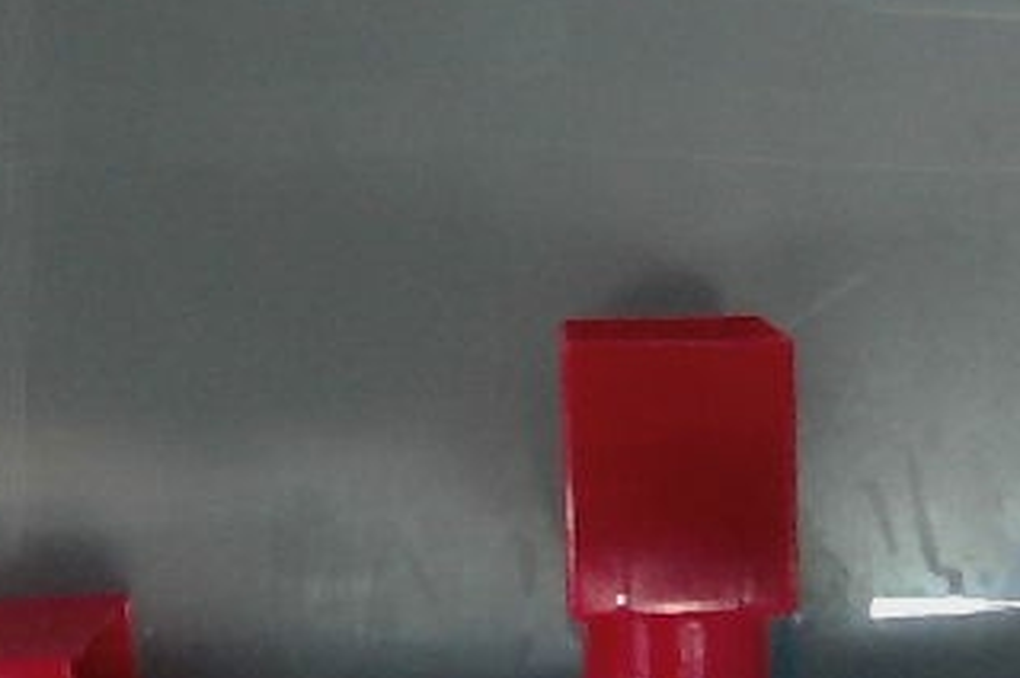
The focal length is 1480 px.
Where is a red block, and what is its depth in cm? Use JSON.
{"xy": [682, 554], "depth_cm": 19.4}
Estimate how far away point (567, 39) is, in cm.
22.9
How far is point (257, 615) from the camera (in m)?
0.23
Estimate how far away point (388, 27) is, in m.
0.23
